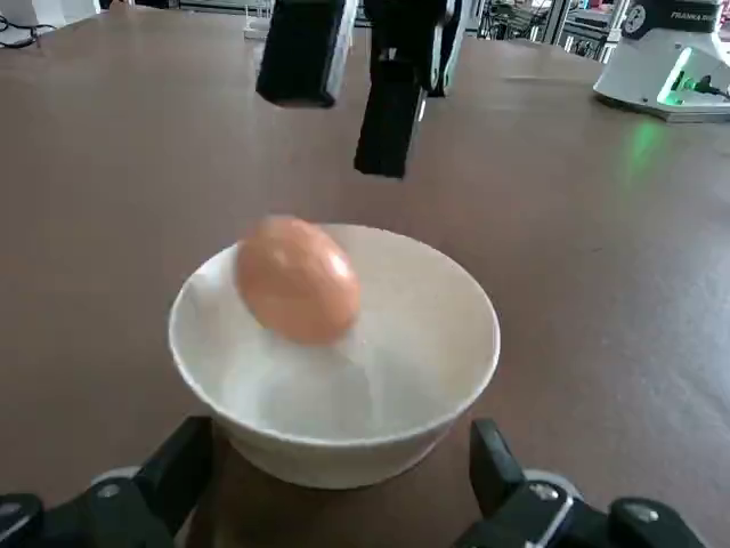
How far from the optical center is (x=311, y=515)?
14.6 centimetres

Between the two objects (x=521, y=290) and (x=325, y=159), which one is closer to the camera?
(x=521, y=290)

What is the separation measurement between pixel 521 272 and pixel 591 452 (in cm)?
12.9

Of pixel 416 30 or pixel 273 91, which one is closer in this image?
pixel 273 91

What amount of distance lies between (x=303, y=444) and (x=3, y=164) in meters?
0.37

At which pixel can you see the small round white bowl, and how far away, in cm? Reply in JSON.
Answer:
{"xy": [366, 429], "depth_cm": 16.9}

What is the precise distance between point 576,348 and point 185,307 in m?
0.19

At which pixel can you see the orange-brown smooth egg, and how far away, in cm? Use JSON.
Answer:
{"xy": [295, 280], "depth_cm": 16.9}

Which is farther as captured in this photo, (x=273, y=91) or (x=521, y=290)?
(x=521, y=290)

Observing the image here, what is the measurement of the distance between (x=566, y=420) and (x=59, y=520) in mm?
178

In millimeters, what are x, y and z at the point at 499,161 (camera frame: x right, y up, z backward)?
(133, 120, -446)

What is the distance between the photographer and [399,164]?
21.4 centimetres

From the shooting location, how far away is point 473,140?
0.49 meters

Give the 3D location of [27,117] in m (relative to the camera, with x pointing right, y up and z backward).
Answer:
(-0.329, 0.158, -0.425)

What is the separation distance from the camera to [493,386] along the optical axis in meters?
0.20

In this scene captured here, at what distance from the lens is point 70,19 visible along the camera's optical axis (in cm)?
88.0

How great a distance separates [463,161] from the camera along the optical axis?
0.44 m

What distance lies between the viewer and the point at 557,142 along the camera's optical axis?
20.49 inches

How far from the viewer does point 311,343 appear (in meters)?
0.18
